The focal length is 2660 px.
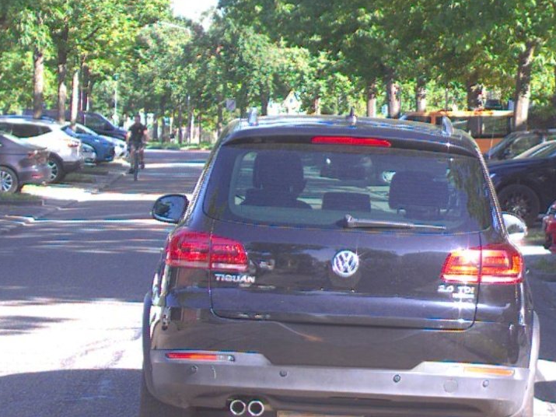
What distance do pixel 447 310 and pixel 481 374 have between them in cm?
34

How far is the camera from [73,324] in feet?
71.3

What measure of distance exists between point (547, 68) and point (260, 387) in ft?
183

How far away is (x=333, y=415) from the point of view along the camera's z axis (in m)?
11.4

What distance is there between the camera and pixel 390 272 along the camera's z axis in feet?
37.4

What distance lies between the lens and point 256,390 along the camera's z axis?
11259 mm

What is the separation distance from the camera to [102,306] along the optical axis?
23.6 metres

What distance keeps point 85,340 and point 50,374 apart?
9.11 feet

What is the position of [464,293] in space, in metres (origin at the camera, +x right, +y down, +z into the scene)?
(0.80, 0.36, 11.45)

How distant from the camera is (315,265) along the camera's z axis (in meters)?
11.4

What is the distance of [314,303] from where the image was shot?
37.3ft

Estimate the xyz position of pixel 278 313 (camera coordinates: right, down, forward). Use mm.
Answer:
(2, 447, 11406)

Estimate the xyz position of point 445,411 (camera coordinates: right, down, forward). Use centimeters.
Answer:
(72, 86, 1139)

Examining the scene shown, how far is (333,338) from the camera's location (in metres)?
11.4

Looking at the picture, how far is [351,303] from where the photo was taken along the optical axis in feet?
37.5
